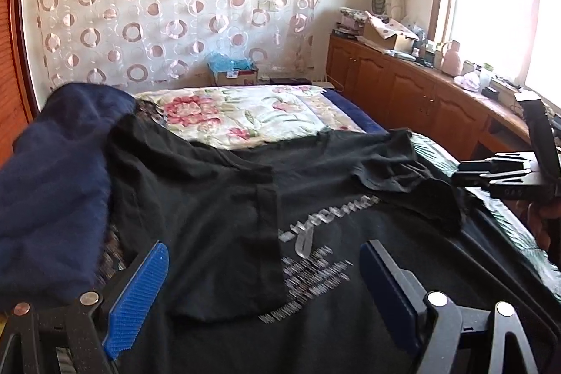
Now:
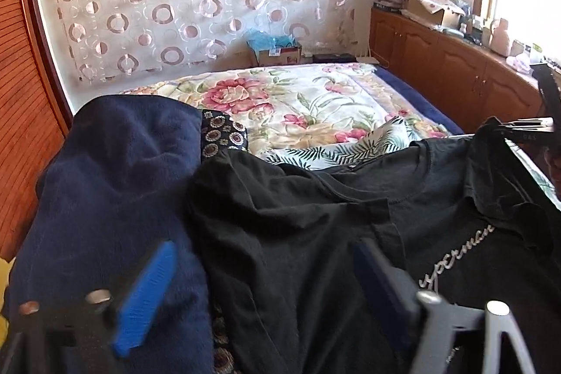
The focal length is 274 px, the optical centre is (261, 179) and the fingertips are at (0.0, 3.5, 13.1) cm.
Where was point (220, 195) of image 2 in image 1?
[125, 131]
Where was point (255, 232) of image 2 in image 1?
[152, 168]
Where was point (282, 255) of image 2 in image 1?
[174, 194]
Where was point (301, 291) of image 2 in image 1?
[185, 222]
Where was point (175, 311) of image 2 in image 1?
[85, 196]
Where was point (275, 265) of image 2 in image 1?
[166, 198]
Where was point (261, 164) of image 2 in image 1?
[171, 135]
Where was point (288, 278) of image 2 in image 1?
[176, 209]
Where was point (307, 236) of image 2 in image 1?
[198, 187]
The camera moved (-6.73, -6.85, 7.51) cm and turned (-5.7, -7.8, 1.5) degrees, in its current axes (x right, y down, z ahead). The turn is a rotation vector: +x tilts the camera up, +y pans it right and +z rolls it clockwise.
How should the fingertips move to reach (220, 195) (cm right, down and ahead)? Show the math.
Same point in image 1: (125, 131)
Lens distortion: large, but it mostly cancels out here
Corrected for the turn = (125, 131) rotated by (5.7, 7.8, -1.5) degrees = (165, 109)
Parallax in y = 109 − 195 = -86 px
Pixels from centre = 109 − 179 = -70 px
Depth = (focal length × move down − pixels from centre × move ahead) / parallax = (274 × (-6.85) − (-70) × 7.51) / (-86) = (-1876.9 − (-525.7)) / (-86) = -1351.2 / (-86) = 15.7 cm
Right of the camera = (x − centre x) × depth / focal length = (220 − 261) × 15.7 / 274 = -2.3 cm
Down from the camera = (y − centre y) × depth / focal length = (195 − 179) × 15.7 / 274 = 0.9 cm
From the fingertips = (right, down, depth) − fingertips = (-2.3, 0.9, 15.7) − (0.0, 3.5, 13.1) = (-2.3, -2.6, 2.6) cm
Between the fingers? no
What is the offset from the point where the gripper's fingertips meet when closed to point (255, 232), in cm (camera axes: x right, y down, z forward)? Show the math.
Same point in image 1: (152, 168)
Lens distortion: small
Corrected for the turn = (152, 168) rotated by (5.7, 7.8, -1.5) degrees = (192, 144)
Parallax in y = 144 − 232 = -88 px
Pixels from centre = 144 − 179 = -35 px
Depth = (focal length × move down − pixels from centre × move ahead) / parallax = (274 × (-6.85) − (-35) × 7.51) / (-88) = (-1876.9 − (-262.85)) / (-88) = -1614.05 / (-88) = 18.3 cm
Right of the camera = (x − centre x) × depth / focal length = (255 − 261) × 18.3 / 274 = -0.4 cm
Down from the camera = (y − centre y) × depth / focal length = (232 − 179) × 18.3 / 274 = 3.5 cm
From the fingertips = (right, down, depth) − fingertips = (-0.4, 3.5, 18.3) − (0.0, 3.5, 13.1) = (-0.4, 0.0, 5.2) cm
Between the fingers? no
